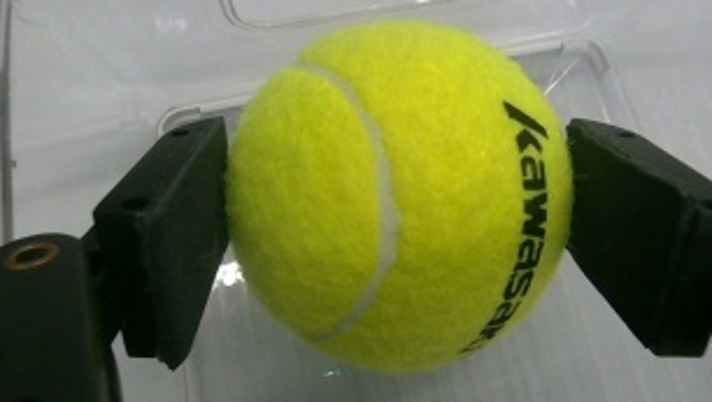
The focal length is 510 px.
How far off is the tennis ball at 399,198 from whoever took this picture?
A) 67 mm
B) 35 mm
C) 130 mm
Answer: A) 67 mm
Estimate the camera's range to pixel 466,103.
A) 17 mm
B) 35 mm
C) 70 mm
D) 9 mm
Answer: C) 70 mm
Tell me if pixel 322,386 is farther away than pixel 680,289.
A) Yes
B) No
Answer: A) Yes
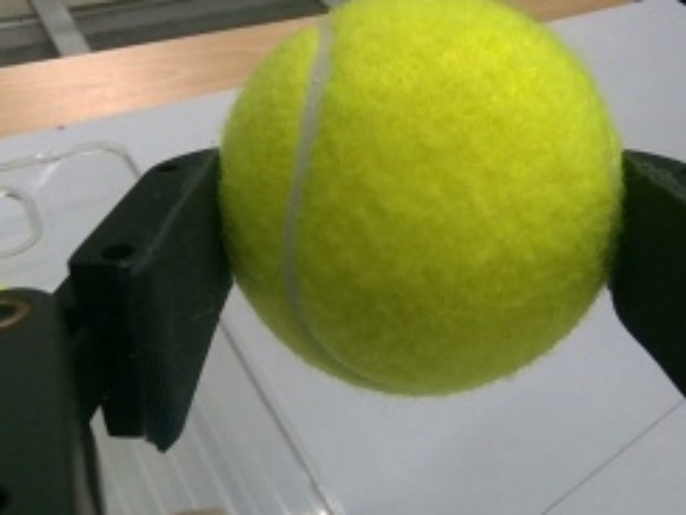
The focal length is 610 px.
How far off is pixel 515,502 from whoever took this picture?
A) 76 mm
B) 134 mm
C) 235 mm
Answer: C) 235 mm
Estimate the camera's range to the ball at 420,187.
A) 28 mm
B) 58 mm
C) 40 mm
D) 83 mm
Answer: D) 83 mm
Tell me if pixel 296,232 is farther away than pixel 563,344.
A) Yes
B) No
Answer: B) No
